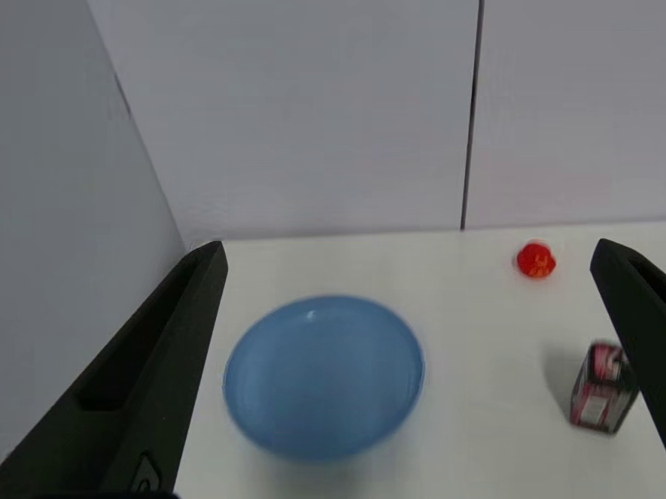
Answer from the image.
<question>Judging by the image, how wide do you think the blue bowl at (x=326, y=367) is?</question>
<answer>Approximately 195 mm.</answer>
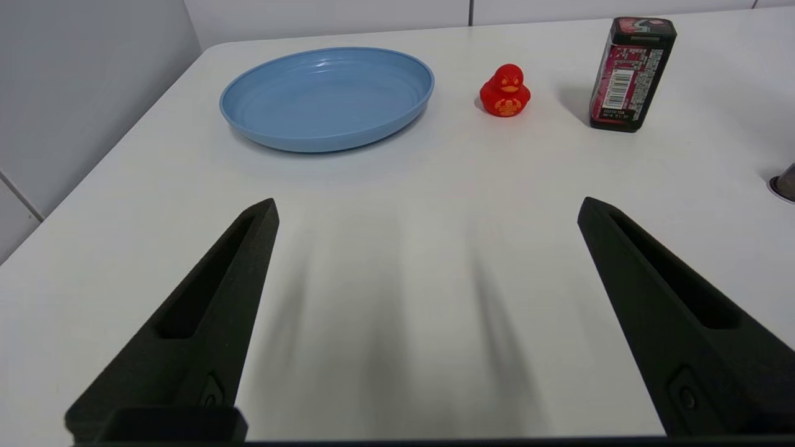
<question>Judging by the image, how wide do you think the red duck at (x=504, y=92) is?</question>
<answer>Approximately 39 mm.</answer>
